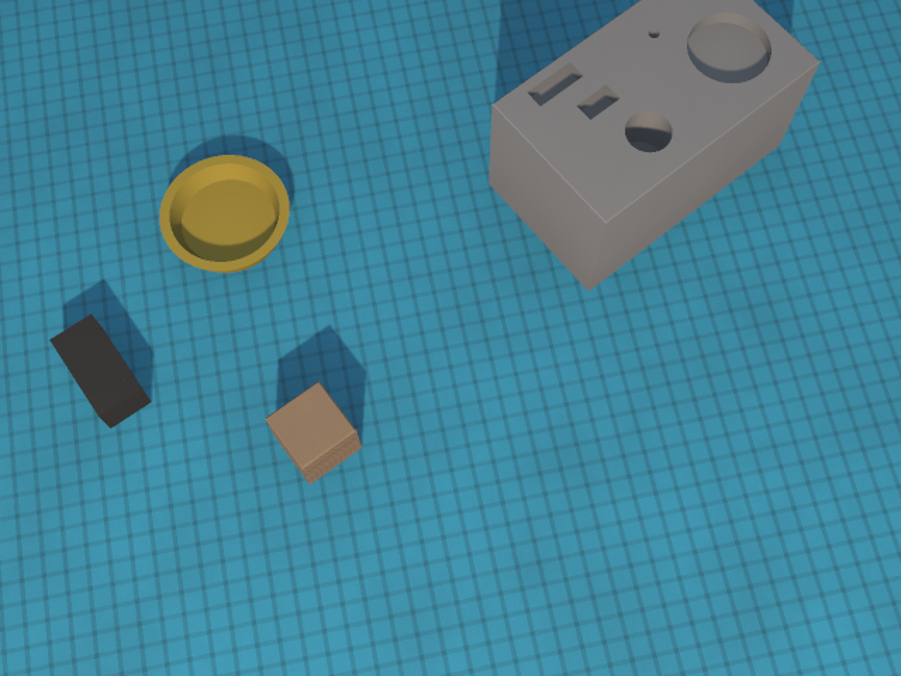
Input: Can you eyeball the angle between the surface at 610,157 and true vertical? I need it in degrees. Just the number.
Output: 90
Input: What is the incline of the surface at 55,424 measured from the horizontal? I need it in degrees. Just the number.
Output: 0
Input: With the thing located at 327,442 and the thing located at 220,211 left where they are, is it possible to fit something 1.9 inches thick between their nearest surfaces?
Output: yes
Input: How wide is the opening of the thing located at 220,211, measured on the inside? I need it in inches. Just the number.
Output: 2.1
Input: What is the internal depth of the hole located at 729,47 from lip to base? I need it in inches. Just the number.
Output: 0.3
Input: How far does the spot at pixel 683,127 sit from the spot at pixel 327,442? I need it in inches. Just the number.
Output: 8.3
